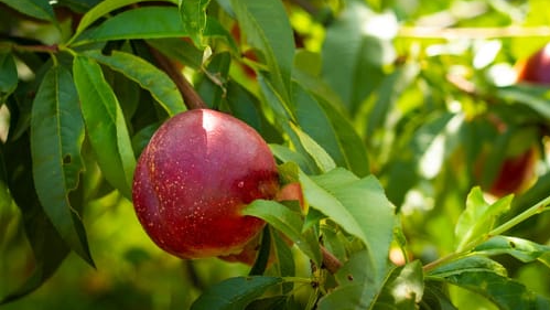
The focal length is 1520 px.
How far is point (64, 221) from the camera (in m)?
0.73
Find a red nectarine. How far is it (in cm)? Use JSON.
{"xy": [203, 184], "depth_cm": 67.2}
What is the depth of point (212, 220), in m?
0.67
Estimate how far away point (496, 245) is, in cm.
70.1
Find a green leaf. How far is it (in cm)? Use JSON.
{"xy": [60, 156], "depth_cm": 73.1}
